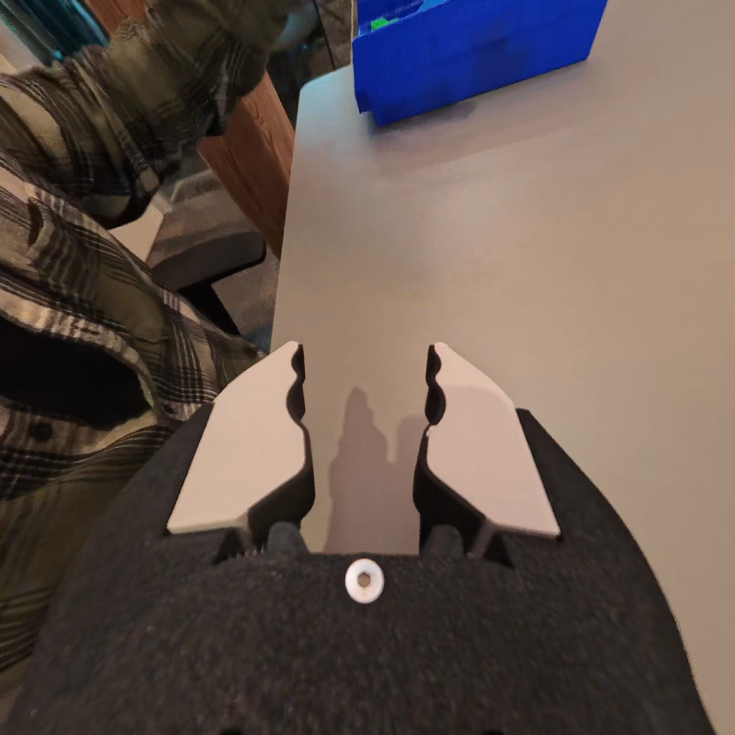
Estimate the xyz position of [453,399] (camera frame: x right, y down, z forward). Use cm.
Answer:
(2.6, 1.0, 9.4)

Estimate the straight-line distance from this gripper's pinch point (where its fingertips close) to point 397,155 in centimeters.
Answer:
38.0

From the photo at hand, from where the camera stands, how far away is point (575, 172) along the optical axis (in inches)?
12.25

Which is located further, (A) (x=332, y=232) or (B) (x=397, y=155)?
(B) (x=397, y=155)

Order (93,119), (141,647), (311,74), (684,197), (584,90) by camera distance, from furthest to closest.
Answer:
(311,74) > (584,90) > (93,119) > (684,197) > (141,647)

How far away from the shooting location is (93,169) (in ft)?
1.068

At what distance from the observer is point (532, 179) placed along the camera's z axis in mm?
324

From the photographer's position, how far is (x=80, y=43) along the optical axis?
271.1 cm

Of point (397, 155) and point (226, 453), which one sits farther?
point (397, 155)

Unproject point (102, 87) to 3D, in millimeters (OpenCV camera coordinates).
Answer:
(-271, -286, 316)

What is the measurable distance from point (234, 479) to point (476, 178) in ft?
1.307

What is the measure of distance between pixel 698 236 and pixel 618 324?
0.336 feet

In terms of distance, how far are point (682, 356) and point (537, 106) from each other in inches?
13.39

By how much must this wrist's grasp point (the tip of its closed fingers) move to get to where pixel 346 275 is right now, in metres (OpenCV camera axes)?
(-0.023, -0.093, 0.199)

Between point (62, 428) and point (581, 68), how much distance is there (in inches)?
25.22

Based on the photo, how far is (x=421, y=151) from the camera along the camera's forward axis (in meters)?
0.396

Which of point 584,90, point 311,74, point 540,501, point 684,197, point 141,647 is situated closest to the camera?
point 141,647

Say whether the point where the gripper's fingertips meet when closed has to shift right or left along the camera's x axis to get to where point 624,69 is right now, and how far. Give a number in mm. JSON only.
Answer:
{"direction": "right", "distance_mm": 293}

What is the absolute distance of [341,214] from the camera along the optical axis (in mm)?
390

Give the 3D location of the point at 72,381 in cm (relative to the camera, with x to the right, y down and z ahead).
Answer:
(-21.3, 1.0, 22.2)

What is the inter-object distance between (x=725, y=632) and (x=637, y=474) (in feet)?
0.258

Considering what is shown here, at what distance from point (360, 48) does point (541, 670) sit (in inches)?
20.50

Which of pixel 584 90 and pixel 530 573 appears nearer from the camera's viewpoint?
pixel 530 573

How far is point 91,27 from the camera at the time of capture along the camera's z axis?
2.714 meters

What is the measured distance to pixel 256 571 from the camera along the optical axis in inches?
1.96

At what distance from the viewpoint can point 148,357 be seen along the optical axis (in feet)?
0.905

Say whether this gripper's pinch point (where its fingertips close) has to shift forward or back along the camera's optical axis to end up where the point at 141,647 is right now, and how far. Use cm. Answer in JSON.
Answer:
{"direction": "back", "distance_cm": 10.2}
